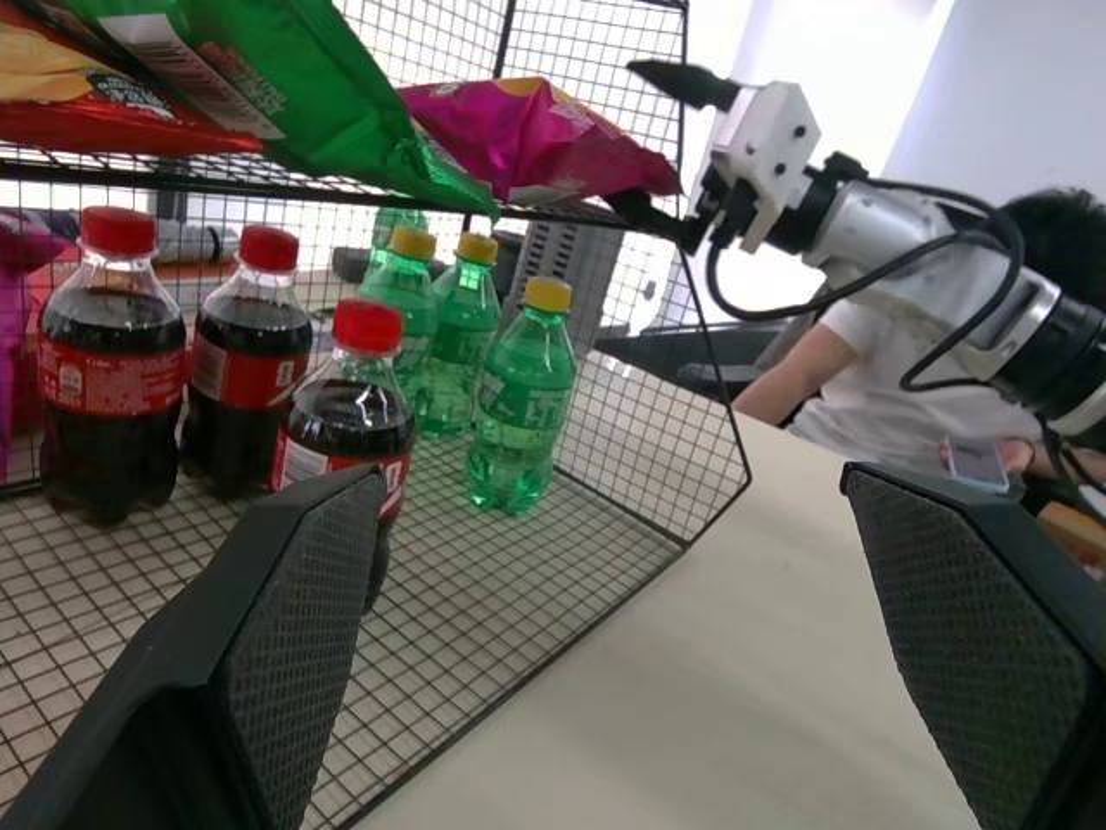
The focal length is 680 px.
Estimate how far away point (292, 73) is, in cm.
17.2
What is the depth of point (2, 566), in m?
0.304
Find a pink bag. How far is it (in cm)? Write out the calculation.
Pixel: (521, 137)
Endpoints: (535, 79), (544, 203)
Apparent size = sqrt((544 - 535)**2 + (203 - 79)**2) = 124 px
Physical size ~ 5.6 cm
Depth = focal length * physical size / apparent size = 680 * 5.6 / 124 = 30.7 cm
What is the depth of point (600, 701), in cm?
32.7
